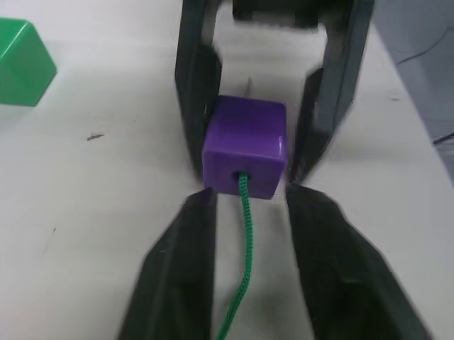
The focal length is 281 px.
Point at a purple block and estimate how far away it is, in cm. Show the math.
Location: (246, 155)
Edge pixels: (204, 141), (286, 152)
Size in the image = sqrt((286 - 204)^2 + (152 - 141)^2) = 83 px
Real size ≈ 2.8 cm
Depth = focal length * real size / size in the image = 281 * 2.8 / 83 = 9.5 cm
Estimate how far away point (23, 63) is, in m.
0.128
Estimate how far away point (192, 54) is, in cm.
9.9
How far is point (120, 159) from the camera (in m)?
0.121
